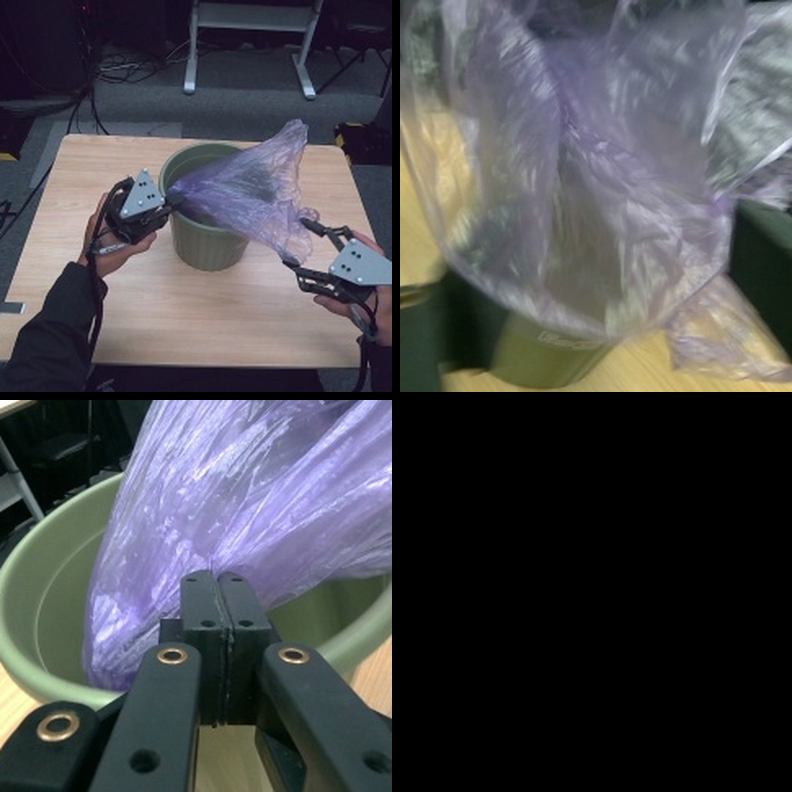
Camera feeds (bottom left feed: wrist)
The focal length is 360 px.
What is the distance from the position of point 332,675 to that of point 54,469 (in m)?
2.33

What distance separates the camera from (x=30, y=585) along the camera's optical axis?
20.9 cm

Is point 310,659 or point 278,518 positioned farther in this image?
point 278,518

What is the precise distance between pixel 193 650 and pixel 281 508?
7.3 cm

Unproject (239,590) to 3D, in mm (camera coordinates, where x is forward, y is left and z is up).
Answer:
(102, -12, 2)

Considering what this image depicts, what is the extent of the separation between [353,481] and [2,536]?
7.670 ft

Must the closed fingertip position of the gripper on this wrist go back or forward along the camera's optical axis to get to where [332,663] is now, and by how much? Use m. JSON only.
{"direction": "back", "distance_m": 0.018}

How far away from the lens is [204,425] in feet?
0.51

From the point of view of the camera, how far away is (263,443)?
0.484 ft

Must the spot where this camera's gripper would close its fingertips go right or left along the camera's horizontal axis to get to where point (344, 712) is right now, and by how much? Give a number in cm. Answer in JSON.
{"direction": "right", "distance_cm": 1.9}

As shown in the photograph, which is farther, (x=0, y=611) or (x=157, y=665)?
(x=0, y=611)

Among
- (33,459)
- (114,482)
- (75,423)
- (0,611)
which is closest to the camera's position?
(0,611)

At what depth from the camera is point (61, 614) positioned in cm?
22.8

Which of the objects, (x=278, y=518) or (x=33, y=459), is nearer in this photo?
(x=278, y=518)

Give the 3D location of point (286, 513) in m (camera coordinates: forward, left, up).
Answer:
(0.126, -0.032, 0.029)

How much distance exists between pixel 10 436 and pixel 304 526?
90.28 inches

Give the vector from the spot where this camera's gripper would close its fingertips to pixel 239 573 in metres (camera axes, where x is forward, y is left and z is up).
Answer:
(0.008, -0.009, 0.009)

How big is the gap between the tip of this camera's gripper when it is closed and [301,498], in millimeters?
51

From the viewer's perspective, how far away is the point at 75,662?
0.725 feet

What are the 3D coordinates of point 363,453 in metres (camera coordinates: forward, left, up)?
(0.130, -0.061, 0.052)

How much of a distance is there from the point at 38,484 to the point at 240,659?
227.4cm

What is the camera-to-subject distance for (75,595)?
0.25m

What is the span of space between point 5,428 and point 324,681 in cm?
233.4

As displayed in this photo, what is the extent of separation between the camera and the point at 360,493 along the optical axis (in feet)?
0.40

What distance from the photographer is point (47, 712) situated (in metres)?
0.06

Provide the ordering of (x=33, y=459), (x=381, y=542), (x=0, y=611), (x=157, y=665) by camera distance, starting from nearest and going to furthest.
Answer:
(x=157, y=665)
(x=381, y=542)
(x=0, y=611)
(x=33, y=459)

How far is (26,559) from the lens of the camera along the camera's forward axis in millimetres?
213
